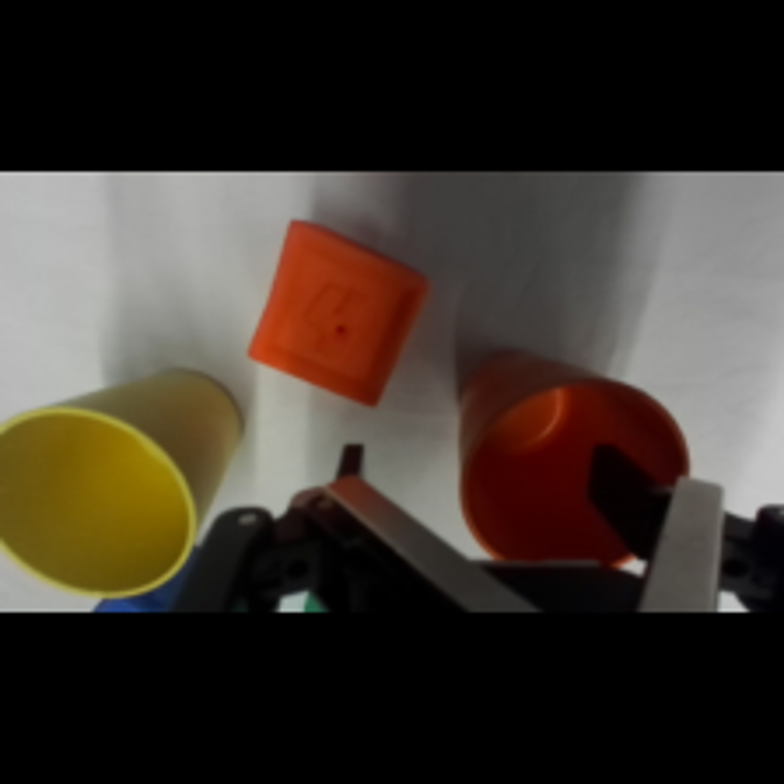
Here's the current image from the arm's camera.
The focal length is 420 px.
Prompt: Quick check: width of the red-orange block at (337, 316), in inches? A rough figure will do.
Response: about 2 inches

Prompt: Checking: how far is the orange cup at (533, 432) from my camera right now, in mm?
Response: about 225 millimetres

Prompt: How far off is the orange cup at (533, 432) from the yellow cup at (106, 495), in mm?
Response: about 213 millimetres

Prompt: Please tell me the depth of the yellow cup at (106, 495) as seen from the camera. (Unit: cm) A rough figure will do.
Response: about 20 centimetres

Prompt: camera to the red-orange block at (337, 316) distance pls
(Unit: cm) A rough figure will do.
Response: about 16 centimetres

